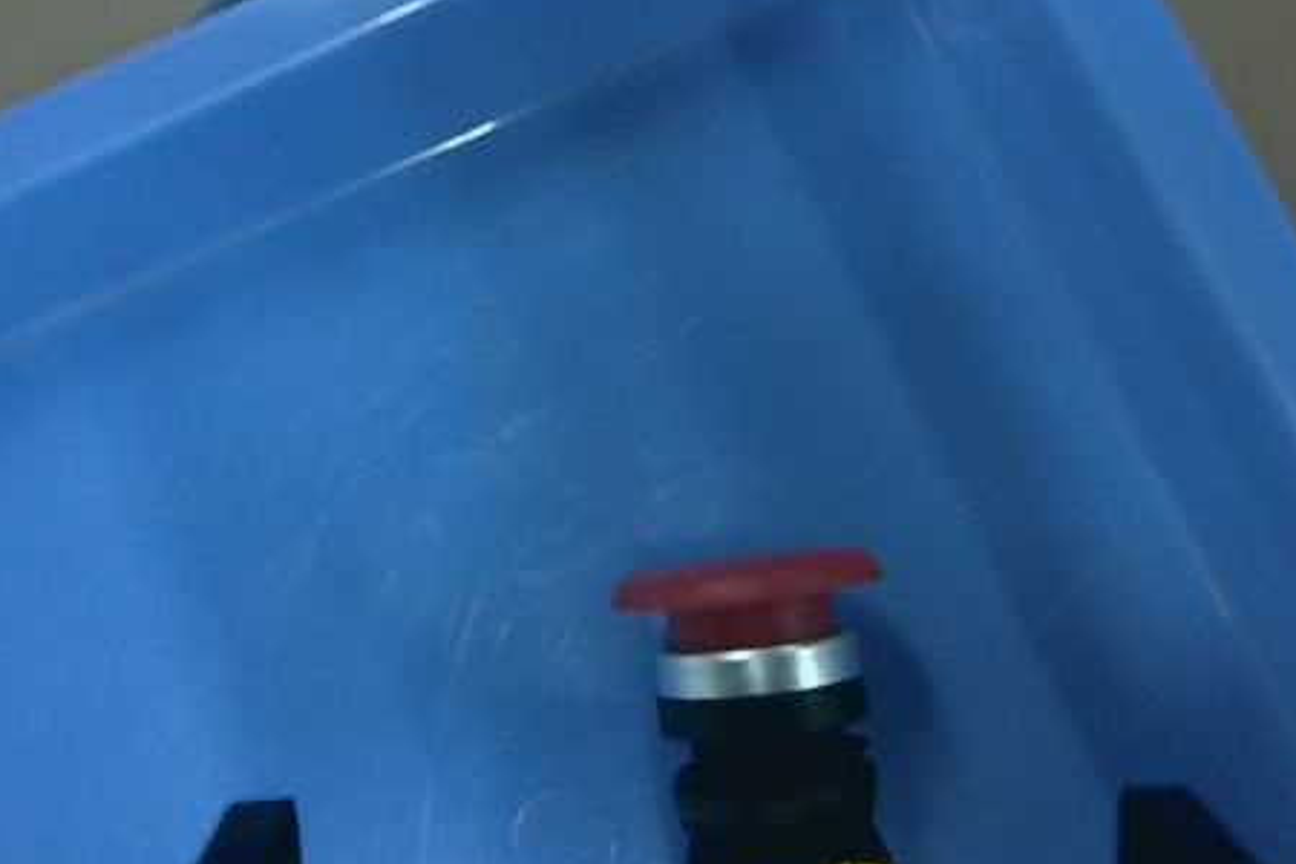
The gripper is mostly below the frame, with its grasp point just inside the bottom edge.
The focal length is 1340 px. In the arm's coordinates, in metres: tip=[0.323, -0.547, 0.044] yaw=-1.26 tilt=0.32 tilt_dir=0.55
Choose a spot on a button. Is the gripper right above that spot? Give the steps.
Button: at (761, 724)
Where the gripper would land: (701, 800)
Error right in the picture ~ 0.008 m
Error up in the picture ~ 0.010 m
Picture right, in the arm's axes = (cos(yaw), sin(yaw)) = (cos(-1.26), sin(-1.26)) = (0.306, -0.952)
Picture up, in the arm's axes = (-sin(yaw), cos(yaw)) = (0.952, 0.306)
Move = error right * picture right + error up * picture up = 0.008 * (0.306, -0.952) + 0.010 * (0.952, 0.306) = (0.012, -0.005) m
Goal = tip + move = (0.323, -0.547) + (0.012, -0.005) = (0.335, -0.552) m
Distance to move = sqrt(0.012**2 + (-0.005)**2) = 0.013 m
Lined up (within 0.02 m)? 0.013 < 0.02, so yes
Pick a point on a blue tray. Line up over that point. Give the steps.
Blue tray: at (387, 27)
Where the gripper would land: (701, 800)
Error right in the picture ~ -0.043 m
Error up in the picture ~ 0.114 m
Picture right, in the arm's axes = (cos(yaw), sin(yaw)) = (cos(-1.26), sin(-1.26)) = (0.306, -0.952)
Picture up, in the arm's axes = (-sin(yaw), cos(yaw)) = (0.952, 0.306)
Move = error right * picture right + error up * picture up = -0.043 * (0.306, -0.952) + 0.114 * (0.952, 0.306) = (0.095, 0.076) m
Goal = tip + move = (0.323, -0.547) + (0.095, 0.076) = (0.418, -0.471) m
Distance to move = sqrt(0.095**2 + 0.076**2) = 0.122 m
Lined up before moving (within 0.02 m)? 0.122 >= 0.02, so no
